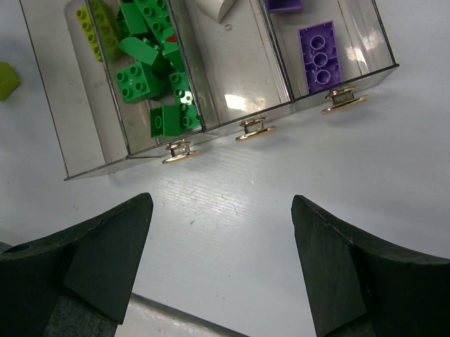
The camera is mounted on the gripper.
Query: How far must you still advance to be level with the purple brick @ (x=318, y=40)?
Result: Roughly 17.3 cm
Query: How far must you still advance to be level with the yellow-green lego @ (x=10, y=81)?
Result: Roughly 23.3 cm
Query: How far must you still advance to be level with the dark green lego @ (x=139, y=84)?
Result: Roughly 15.1 cm
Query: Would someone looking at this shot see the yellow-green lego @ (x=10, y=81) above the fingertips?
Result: Yes
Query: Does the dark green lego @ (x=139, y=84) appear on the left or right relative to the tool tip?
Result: Left
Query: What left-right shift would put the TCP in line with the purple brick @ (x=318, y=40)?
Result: Right 8.5 cm
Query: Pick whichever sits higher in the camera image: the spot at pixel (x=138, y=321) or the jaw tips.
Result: The jaw tips
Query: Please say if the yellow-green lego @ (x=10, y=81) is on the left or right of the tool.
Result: Left
